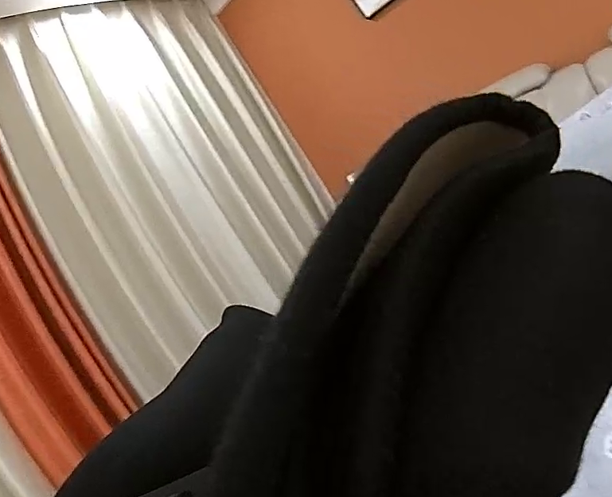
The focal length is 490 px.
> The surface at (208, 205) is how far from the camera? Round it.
204 cm
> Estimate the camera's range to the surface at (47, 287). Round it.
142 cm
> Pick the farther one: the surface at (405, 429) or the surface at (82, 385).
The surface at (82, 385)
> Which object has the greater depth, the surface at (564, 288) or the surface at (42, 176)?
The surface at (42, 176)
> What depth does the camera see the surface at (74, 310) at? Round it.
146 cm
